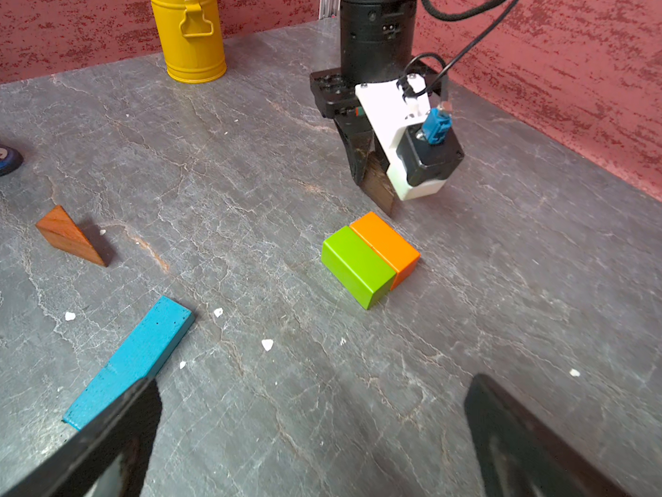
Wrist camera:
Is the closest approach of the TCP's axis to the green block @ column 359, row 267 within 50 millimetres? True or false?
Answer: false
Is the closest approach of the TCP's axis to the orange block @ column 396, row 252 within 40 millimetres? True or false?
Answer: false
I need the approach-axis distance from the fingertips to the orange block @ column 396, row 252. In millimetres, please.
Answer: 172 millimetres
